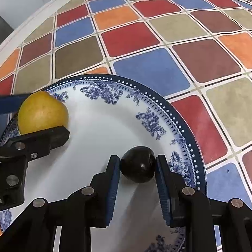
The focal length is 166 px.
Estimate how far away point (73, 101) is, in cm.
15.9
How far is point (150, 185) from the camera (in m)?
0.120
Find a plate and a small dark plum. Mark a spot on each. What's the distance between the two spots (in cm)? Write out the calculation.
Plate: at (107, 89), depth ≈ 15.6 cm
Small dark plum: at (138, 164), depth ≈ 11.0 cm
Offset in the image plane ≈ 6.5 cm
Depth offset = 15.6 - 11.0 = 4.6 cm
Distance = √(offset in the image plane² + depth offset²) = √(6.5² + 4.6²) = 8.0 cm
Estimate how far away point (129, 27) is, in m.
0.219
